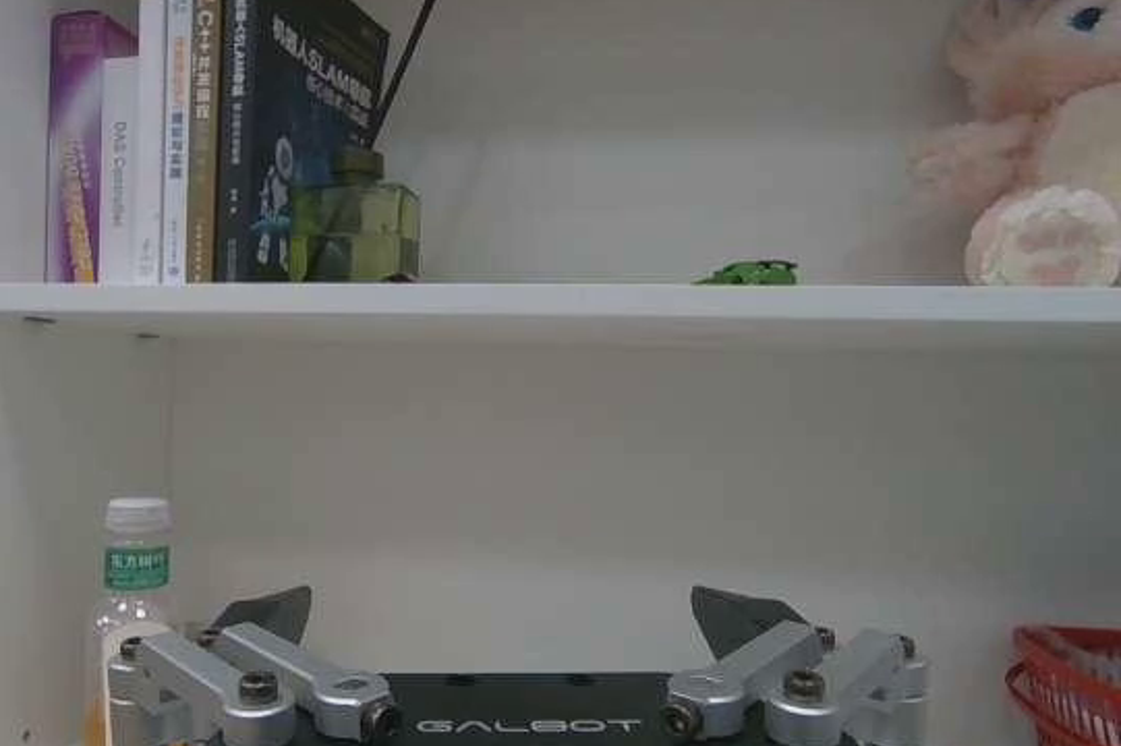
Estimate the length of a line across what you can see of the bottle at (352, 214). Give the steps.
Physical span ≈ 9.4 cm
Edge pixels: (293, 214), (419, 214)
Span in pixels = 419 − 293 = 126 px
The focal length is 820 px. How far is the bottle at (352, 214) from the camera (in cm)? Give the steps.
Distance = focal length × physical span / span in pixels = 820 × 9.4 / 126 = 61.2 cm
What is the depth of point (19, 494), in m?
0.57
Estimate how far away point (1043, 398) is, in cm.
63.2
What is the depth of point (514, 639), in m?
0.71
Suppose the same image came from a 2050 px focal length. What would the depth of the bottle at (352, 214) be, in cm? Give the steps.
Distance = focal length × physical span / span in pixels = 2050 × 9.4 / 126 = 152.9 cm
